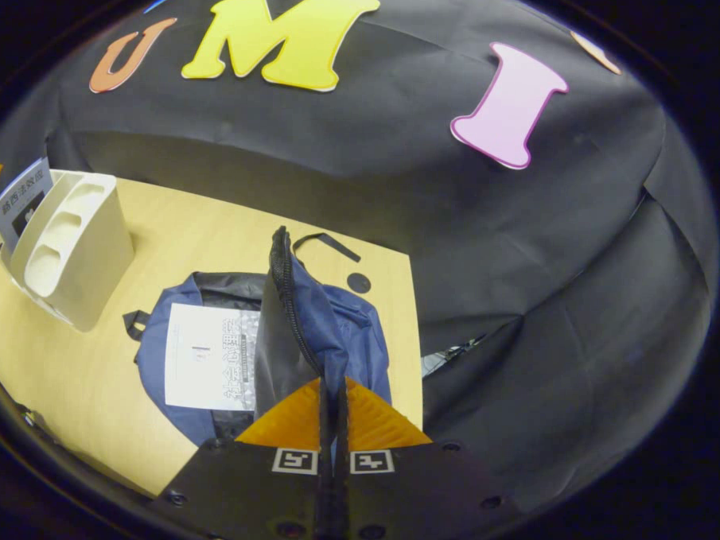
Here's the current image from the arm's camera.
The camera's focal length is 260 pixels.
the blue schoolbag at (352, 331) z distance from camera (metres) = 0.421
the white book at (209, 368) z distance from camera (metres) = 0.305
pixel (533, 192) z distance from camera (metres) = 0.443
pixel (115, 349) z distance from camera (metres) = 0.258
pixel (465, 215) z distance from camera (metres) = 0.536
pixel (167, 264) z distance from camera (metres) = 0.405
